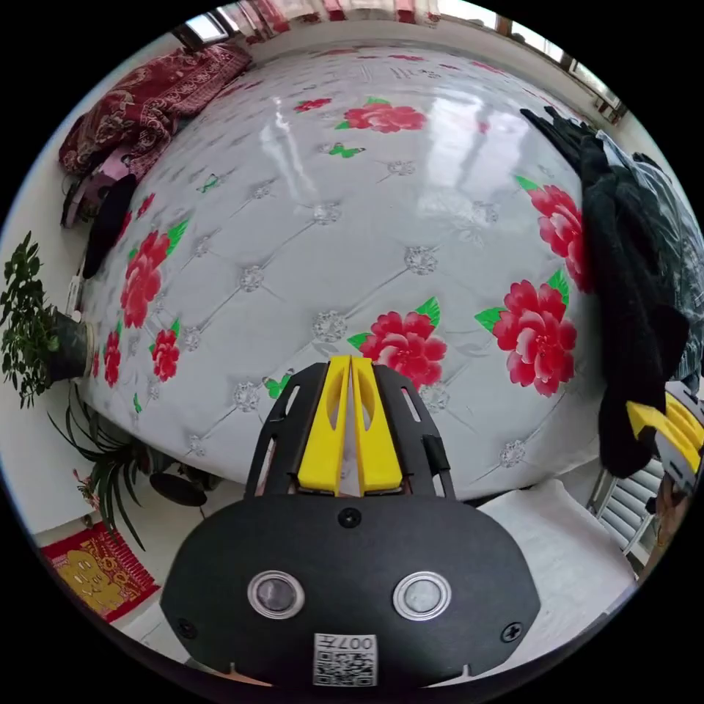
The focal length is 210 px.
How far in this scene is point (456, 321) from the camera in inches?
6.57

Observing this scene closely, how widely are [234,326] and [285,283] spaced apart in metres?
0.07

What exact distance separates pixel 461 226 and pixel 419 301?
0.324 ft

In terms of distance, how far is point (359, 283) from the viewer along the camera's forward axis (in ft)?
0.59

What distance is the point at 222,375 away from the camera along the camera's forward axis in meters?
0.19

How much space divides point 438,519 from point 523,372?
17.9cm

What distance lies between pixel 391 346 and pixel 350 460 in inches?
4.34

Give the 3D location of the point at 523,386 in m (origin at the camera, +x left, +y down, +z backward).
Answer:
(-0.161, 0.027, -0.155)

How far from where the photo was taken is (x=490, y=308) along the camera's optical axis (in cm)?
16.3

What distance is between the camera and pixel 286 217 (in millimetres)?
189

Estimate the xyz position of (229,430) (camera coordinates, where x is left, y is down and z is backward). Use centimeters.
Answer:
(12.9, 7.6, -18.3)

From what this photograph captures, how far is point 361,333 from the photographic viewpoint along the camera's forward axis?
177 mm

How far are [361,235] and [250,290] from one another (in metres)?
0.12

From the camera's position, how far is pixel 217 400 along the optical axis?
0.612ft

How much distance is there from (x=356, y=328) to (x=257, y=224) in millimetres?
171

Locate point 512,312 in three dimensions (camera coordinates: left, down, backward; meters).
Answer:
(-0.152, -0.043, -0.160)

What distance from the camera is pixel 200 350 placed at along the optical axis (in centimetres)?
19.4

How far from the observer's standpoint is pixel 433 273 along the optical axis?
171 mm
